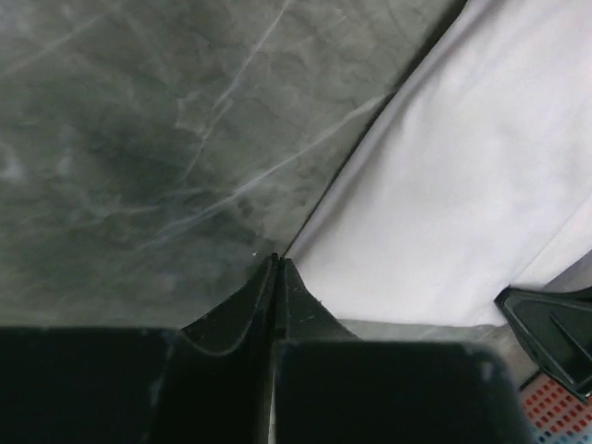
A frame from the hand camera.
- z offset the point at (276, 141) from the point at (208, 89): 2.1cm
- range to the point at (201, 281): 15.3cm
- the point at (381, 301) camera range: 20.8cm
- the point at (208, 89) to the point at (71, 184) dist: 4.8cm
- depth reading for the point at (215, 210): 13.7cm
- the point at (382, 415)/the point at (71, 184) farther from lens: The point at (71, 184)
- spatial distance the point at (215, 210) to the point at (201, 281): 3.3cm
